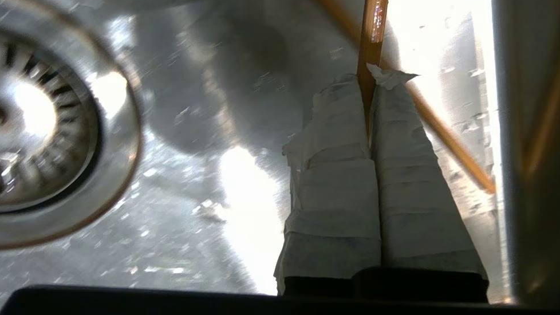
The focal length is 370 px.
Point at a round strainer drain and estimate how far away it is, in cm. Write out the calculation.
Position in the image: (28, 108)
Endpoints: (29, 44), (29, 206)
Size in pixels = 206 − 44 = 162 px
Actual size ≈ 7.4 cm
Distance from the camera = focal length × actual size / size in pixels = 370 × 7.4 / 162 = 16.9 cm
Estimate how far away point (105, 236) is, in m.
0.18
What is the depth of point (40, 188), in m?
0.17
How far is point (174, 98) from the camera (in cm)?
17.3
